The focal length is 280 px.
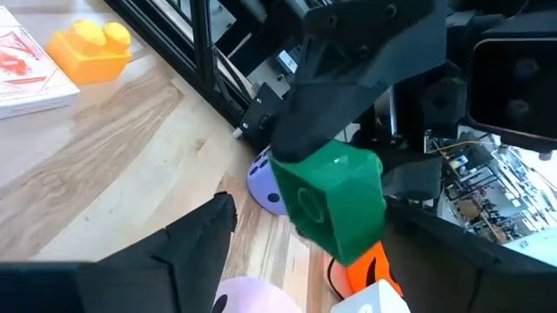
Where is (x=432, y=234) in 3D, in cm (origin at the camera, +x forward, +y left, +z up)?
(7.3, -4.0, -2.0)

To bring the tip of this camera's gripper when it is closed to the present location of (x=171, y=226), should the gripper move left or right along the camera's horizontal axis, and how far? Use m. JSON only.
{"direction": "left", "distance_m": 0.040}

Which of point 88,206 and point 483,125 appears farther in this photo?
point 88,206

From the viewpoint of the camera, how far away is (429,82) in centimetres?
14.0

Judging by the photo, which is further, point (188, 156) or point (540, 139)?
point (188, 156)

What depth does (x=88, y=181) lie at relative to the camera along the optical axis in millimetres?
234

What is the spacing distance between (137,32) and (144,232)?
0.291m

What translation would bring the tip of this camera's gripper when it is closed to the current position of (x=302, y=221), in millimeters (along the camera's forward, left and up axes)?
(-9, 2, -4)

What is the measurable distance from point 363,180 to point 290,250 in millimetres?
328

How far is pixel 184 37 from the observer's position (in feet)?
1.442

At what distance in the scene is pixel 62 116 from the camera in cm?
24.7

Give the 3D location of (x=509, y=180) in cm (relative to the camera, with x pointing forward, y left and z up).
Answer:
(380.9, -312.5, -31.2)

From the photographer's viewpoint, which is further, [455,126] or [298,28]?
[298,28]

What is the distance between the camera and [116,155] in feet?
0.876

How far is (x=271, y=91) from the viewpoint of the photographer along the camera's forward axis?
0.586m

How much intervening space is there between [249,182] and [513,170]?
4.637 meters

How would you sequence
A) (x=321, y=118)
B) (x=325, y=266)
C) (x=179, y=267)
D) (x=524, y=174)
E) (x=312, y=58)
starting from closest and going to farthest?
(x=179, y=267), (x=321, y=118), (x=312, y=58), (x=325, y=266), (x=524, y=174)

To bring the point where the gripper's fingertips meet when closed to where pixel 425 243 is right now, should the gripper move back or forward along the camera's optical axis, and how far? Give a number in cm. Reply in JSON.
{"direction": "back", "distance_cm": 3.3}

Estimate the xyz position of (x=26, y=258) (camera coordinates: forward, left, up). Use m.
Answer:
(0.179, 0.160, -0.064)

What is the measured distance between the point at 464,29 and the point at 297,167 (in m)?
0.109

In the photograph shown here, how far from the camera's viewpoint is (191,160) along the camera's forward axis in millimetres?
341

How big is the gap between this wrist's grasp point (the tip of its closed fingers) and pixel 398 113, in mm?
83

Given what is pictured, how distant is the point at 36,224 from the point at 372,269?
39.9 centimetres

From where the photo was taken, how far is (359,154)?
9.0cm

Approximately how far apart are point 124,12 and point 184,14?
0.153 meters

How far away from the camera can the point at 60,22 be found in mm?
302

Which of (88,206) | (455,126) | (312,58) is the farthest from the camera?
(88,206)
